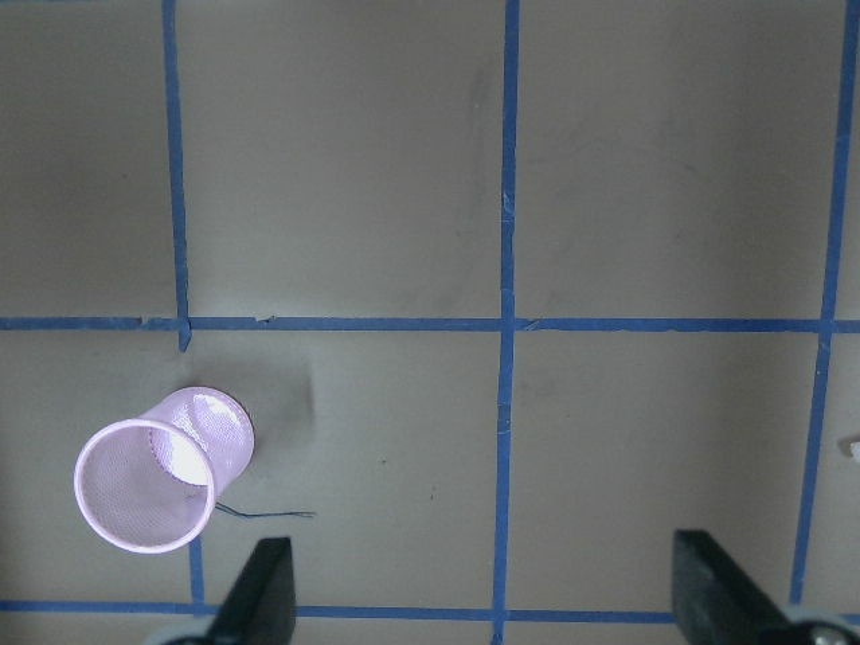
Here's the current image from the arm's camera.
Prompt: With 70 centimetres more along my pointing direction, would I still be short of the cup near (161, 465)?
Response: No.

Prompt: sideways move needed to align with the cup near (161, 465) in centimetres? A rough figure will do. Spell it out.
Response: Left: twenty-three centimetres.

